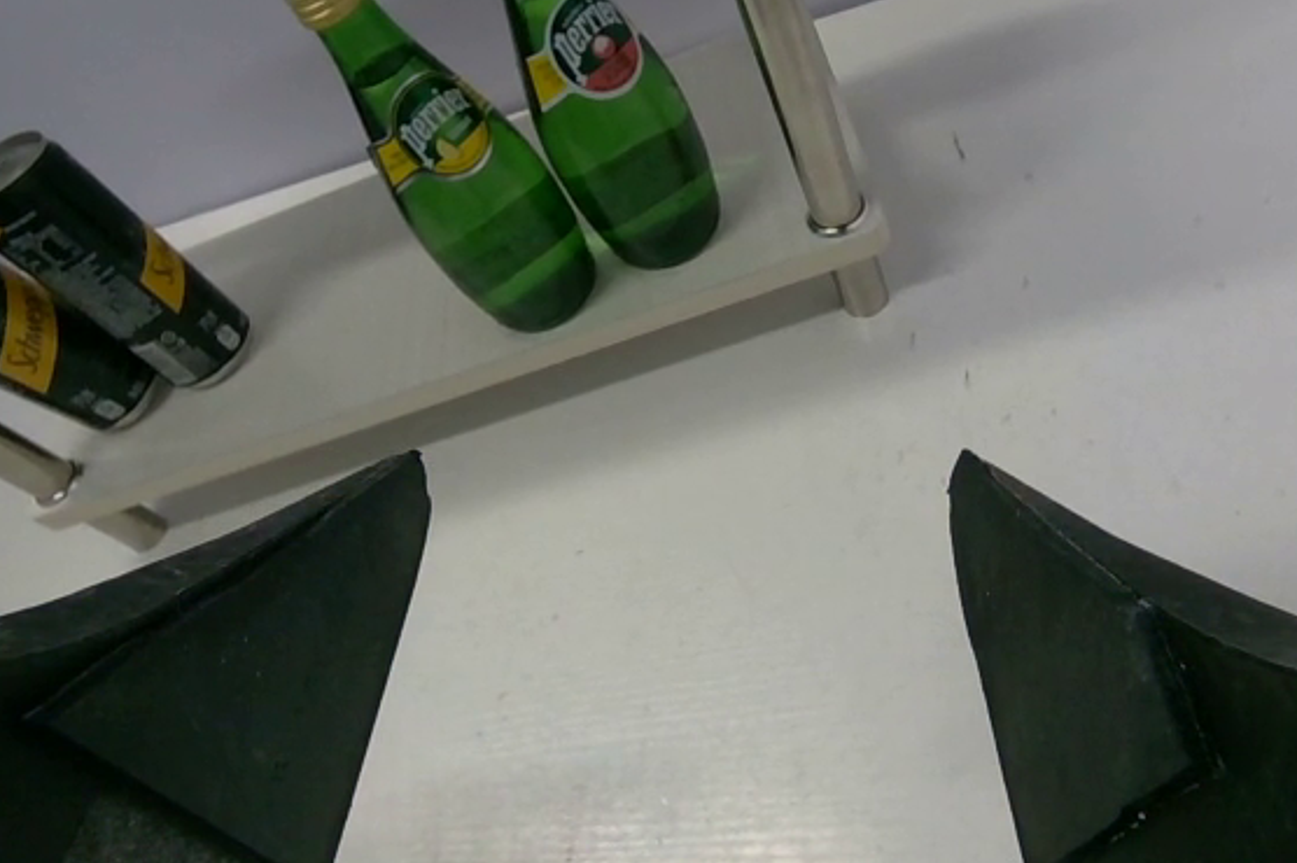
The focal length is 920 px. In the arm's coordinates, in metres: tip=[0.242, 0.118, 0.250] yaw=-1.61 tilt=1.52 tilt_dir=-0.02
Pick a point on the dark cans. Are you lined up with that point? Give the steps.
Dark cans: pixel (103, 269)
Where the gripper would land, going straight down: (935, 793)
Error right in the picture ≈ -0.353 m
Error up in the picture ≈ 0.230 m
Picture right, in the arm's axes = (cos(yaw), sin(yaw)) = (cos(-1.61), sin(-1.61)) = (-0.039, -0.999)
Picture up, in the arm's axes = (-sin(yaw), cos(yaw)) = (0.999, -0.039)
Move = error right * picture right + error up * picture up = -0.353 * (-0.039, -0.999) + 0.230 * (0.999, -0.039) = (0.244, 0.344) m
New position = tip + move = (0.242, 0.118) + (0.244, 0.344) = (0.486, 0.462) m
Distance to move = sqrt(0.244^2 + 0.344^2) = 0.422 m
Lined up (within 0.02 m)? 0.422 >= 0.02, so no
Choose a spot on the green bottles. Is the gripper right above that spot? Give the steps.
Green bottles: pixel (477, 190)
Where the gripper would land, going straight down: (935, 793)
Error right in the picture ≈ -0.139 m
Error up in the picture ≈ 0.215 m
Picture right, in the arm's axes = (cos(yaw), sin(yaw)) = (cos(-1.61), sin(-1.61)) = (-0.039, -0.999)
Picture up, in the arm's axes = (-sin(yaw), cos(yaw)) = (0.999, -0.039)
Move = error right * picture right + error up * picture up = -0.139 * (-0.039, -0.999) + 0.215 * (0.999, -0.039) = (0.220, 0.130) m
New position = tip + move = (0.242, 0.118) + (0.220, 0.130) = (0.462, 0.248) m
Distance to move = sqrt(0.220^2 + 0.130^2) = 0.256 m
Lined up (within 0.02 m)? 0.256 >= 0.02, so no
